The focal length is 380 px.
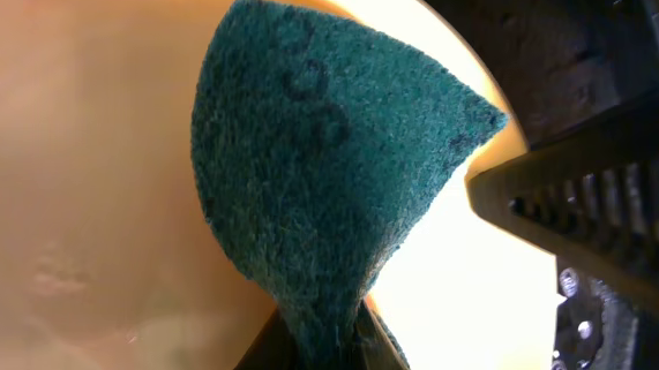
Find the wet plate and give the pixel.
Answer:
[87, 206]

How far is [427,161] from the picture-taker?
0.074 m

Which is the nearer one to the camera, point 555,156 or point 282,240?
point 282,240

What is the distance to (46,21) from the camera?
0.256 ft

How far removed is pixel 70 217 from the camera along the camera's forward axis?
0.081m

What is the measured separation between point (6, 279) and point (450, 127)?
96mm

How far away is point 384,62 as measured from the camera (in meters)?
0.073

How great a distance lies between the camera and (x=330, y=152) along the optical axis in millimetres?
71

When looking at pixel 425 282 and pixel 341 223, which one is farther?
pixel 425 282

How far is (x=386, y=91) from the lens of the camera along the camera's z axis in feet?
0.237

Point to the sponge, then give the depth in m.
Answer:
(330, 173), 0.071 m

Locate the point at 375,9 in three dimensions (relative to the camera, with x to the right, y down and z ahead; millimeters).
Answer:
(13, -51, 110)

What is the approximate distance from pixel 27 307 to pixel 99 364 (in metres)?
0.020

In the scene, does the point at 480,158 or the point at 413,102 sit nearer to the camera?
the point at 413,102

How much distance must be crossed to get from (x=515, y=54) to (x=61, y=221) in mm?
159

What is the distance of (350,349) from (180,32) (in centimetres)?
8.2

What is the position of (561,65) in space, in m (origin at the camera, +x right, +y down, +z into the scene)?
(0.098, -0.051, 0.159)

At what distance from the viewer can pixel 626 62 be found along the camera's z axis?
0.176m

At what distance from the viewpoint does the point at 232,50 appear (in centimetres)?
7.3
